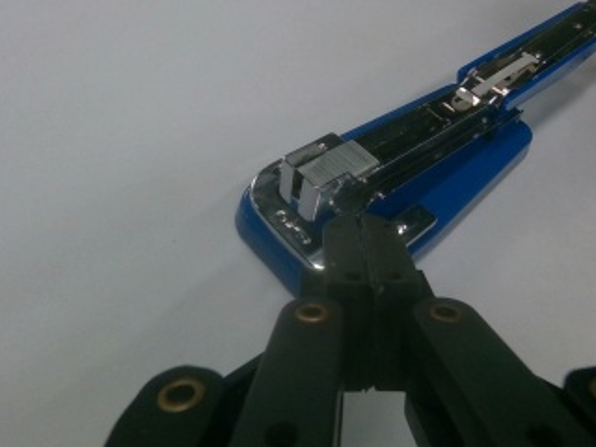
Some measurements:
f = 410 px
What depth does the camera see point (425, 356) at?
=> Approx. 64 mm
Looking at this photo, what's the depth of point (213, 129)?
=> Approx. 175 mm
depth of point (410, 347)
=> Approx. 71 mm
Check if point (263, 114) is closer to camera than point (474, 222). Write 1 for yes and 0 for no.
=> 0
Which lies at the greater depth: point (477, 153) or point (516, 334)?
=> Point (477, 153)
